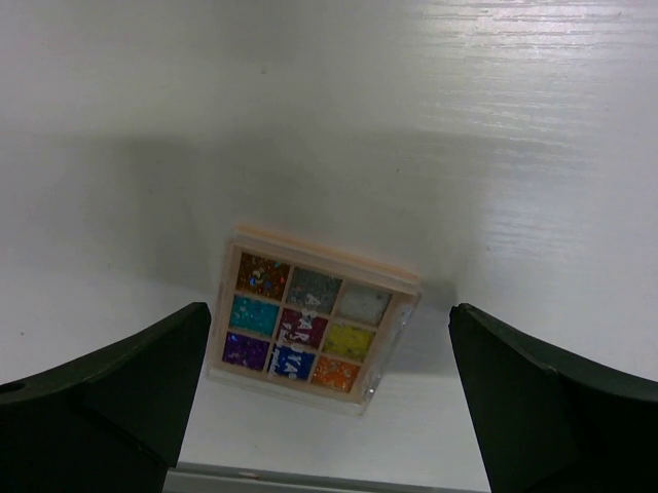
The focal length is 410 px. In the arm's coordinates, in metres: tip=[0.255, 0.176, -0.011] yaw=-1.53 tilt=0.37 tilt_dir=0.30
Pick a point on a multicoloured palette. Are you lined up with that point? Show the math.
Multicoloured palette: at (309, 323)
Where the gripper would land: (329, 305)
Gap right in the picture ≈ -0.007 m
Gap up in the picture ≈ -0.009 m
Picture right, in the arm's axes = (cos(yaw), sin(yaw)) = (cos(-1.53), sin(-1.53)) = (0.041, -0.999)
Picture up, in the arm's axes = (-sin(yaw), cos(yaw)) = (0.999, 0.041)
Move = gap right * picture right + gap up * picture up = -0.007 * (0.041, -0.999) + (-0.009) * (0.999, 0.041) = (-0.009, 0.007) m
Target = tip + move = (0.255, 0.176) + (-0.009, 0.007) = (0.246, 0.183) m
Distance to move = sqrt((-0.009)^2 + 0.007^2) = 0.011 m
Lined up (within 0.02 m)? 0.011 < 0.02, so yes
